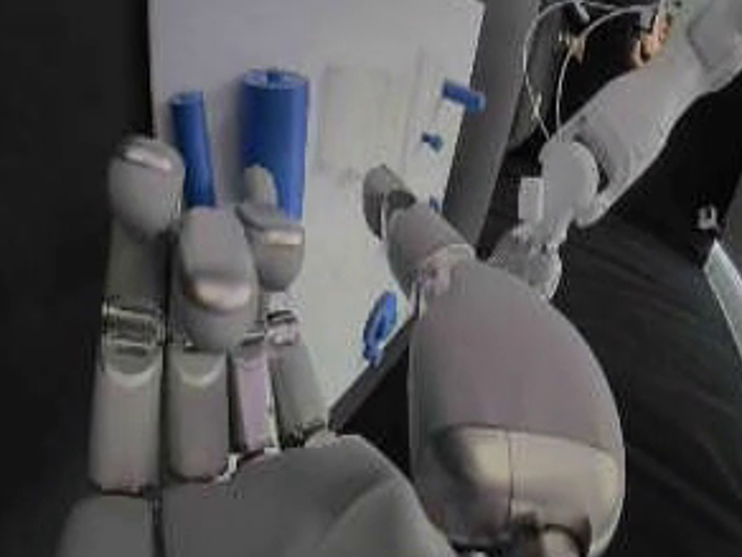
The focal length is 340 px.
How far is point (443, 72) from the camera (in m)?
0.320
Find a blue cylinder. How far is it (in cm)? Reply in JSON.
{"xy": [270, 103], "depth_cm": 14.3}
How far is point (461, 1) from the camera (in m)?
0.304
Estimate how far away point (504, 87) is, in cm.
55.2
